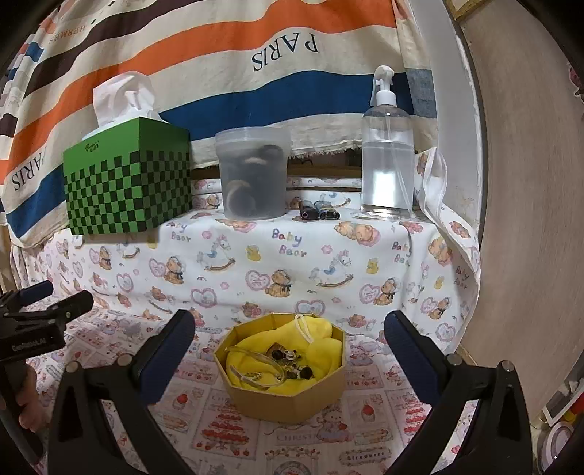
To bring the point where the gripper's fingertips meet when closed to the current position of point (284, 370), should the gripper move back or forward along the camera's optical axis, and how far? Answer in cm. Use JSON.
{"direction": "forward", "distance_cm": 6.2}

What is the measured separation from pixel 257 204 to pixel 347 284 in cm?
13.4

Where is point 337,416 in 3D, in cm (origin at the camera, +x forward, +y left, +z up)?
(15.1, -4.1, -14.8)

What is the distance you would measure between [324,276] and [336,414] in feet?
0.469

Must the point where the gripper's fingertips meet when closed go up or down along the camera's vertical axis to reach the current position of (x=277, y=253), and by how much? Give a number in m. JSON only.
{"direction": "up", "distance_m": 0.029}

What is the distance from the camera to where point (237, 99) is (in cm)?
27.7

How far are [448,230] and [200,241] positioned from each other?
28.7cm

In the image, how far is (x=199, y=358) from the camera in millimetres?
219

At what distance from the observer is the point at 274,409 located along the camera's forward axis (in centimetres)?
14.0

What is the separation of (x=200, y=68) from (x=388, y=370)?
0.477 metres

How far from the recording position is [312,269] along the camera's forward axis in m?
0.236

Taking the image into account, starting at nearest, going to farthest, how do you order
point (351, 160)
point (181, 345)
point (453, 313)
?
point (181, 345) → point (453, 313) → point (351, 160)

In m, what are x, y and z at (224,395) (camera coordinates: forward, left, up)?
(0.174, 0.063, -0.143)

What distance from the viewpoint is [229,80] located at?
25.9cm

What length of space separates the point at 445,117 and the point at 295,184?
0.257m

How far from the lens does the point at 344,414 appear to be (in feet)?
0.501

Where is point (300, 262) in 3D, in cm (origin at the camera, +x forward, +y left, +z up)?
(23.5, -1.1, -1.7)

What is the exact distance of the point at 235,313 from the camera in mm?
266

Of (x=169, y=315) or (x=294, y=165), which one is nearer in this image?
(x=169, y=315)

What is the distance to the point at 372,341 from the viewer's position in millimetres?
256

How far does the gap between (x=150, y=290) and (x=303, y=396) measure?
24.2 centimetres

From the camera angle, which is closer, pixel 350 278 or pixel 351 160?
pixel 350 278

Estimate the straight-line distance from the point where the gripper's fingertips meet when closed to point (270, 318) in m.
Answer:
0.132

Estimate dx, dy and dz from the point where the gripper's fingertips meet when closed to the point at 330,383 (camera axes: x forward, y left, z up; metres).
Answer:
(0.023, -0.031, -0.073)

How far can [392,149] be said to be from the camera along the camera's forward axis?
23.9cm

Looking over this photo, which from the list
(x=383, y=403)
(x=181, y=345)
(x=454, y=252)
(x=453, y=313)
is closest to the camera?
(x=181, y=345)

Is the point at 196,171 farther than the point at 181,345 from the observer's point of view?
Yes
